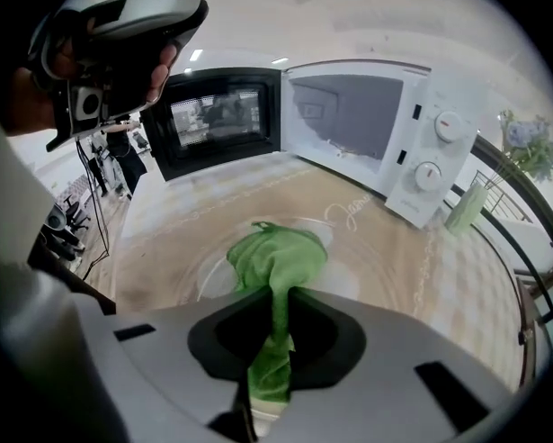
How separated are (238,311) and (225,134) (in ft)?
1.27

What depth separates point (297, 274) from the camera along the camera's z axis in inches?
4.20

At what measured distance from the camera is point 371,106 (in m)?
0.29

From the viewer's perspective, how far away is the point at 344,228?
0.19 metres

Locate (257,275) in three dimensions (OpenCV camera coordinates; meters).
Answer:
(-0.017, 0.047, 0.113)

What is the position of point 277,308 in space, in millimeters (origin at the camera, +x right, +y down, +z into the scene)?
(0, 69, 97)

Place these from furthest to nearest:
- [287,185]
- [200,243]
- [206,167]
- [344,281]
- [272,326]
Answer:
[206,167] → [287,185] → [200,243] → [344,281] → [272,326]

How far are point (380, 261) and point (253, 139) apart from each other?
1.333 ft

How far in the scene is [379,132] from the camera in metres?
0.31

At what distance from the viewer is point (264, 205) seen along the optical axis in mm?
231

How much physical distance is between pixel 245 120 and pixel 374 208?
0.38 m

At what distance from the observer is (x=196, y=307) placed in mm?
63

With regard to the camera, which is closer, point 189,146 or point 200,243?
point 200,243

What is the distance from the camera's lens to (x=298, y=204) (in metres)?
0.23

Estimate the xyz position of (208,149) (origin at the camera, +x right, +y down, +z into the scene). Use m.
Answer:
(-0.179, -0.186, 0.310)

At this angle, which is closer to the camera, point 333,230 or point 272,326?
point 272,326

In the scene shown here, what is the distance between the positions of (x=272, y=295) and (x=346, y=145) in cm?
51.4

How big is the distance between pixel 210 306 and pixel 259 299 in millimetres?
31

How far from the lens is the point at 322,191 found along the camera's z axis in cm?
26.6

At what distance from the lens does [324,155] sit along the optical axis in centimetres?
31.8

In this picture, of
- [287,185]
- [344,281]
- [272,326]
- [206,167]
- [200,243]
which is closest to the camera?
[272,326]

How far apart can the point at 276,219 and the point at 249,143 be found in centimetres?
27.1
